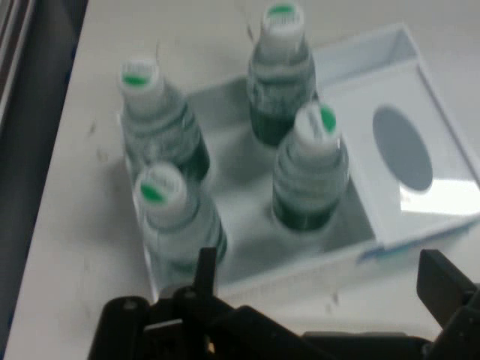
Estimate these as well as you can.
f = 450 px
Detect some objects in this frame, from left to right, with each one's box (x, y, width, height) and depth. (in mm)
- clear plastic water bottle: [118, 57, 91, 127], 357 mm
- clear plastic water bottle: [134, 163, 92, 114], 309 mm
- white box: [190, 24, 290, 280], 398 mm
- clear plastic water bottle: [248, 2, 68, 144], 367 mm
- clear plastic water bottle: [273, 101, 77, 129], 325 mm

